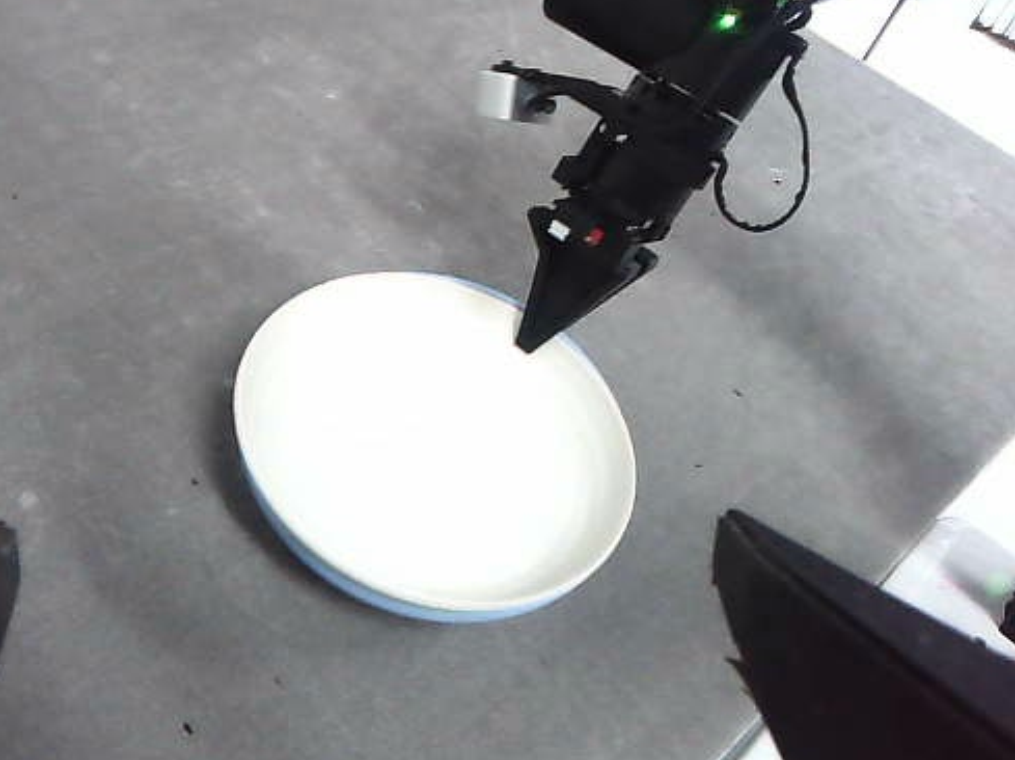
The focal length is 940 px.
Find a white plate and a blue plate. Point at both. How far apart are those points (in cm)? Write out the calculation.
White plate: at (418, 443), depth ~ 49.5 cm
Blue plate: at (318, 563), depth ~ 43.0 cm
Gap across the image ~ 6.7 cm
Depth gap = 49.5 - 43.0 = 6.5 cm
Distance = sqrt(gap across the image**2 + depth gap**2) = sqrt(6.7**2 + 6.5**2) = 9.3 cm
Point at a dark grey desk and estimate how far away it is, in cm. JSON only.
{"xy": [1, 192], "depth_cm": 59.9}
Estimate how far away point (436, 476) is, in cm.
48.3
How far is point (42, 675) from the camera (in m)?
0.402
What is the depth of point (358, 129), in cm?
71.9
